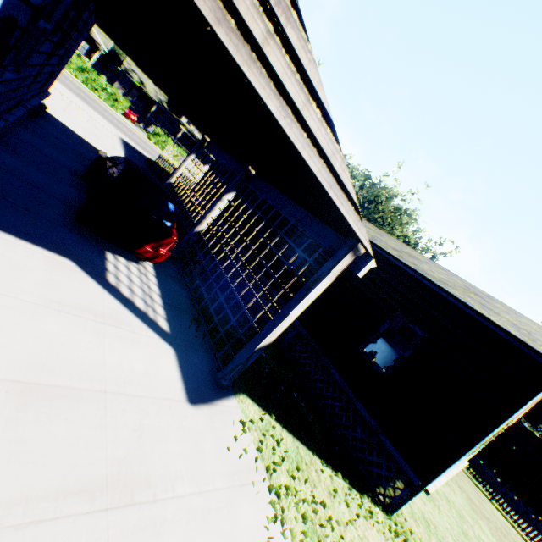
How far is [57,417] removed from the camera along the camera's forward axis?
278 centimetres

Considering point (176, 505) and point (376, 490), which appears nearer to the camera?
point (176, 505)

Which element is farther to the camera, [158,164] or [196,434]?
[158,164]

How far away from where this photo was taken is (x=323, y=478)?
5355 mm

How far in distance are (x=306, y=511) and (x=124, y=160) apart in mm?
8384

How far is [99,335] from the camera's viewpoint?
13.1 ft

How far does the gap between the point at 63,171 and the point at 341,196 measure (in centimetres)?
806

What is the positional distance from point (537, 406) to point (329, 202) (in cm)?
1521

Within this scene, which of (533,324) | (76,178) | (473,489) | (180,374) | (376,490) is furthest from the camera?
(473,489)

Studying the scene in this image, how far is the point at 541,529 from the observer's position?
1418 centimetres

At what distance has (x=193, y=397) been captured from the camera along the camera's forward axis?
4434 mm

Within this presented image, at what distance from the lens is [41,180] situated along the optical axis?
6.30m

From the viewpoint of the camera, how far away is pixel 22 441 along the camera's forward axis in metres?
2.43

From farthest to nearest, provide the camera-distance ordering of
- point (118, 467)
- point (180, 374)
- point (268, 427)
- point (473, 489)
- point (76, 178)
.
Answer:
point (473, 489), point (76, 178), point (268, 427), point (180, 374), point (118, 467)

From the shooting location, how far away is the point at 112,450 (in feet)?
9.55

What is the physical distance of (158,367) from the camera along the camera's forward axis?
173 inches

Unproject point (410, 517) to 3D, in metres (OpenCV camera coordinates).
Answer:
(3.46, 6.12, 6.74)

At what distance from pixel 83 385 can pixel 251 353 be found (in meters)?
2.60

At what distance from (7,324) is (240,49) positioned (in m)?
3.84

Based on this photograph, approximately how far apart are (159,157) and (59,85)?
267 inches

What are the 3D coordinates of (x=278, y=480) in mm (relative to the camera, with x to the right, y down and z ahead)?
(116, 3390, 4383)

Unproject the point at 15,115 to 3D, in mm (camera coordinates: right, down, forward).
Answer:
(-4906, -2986, 5207)
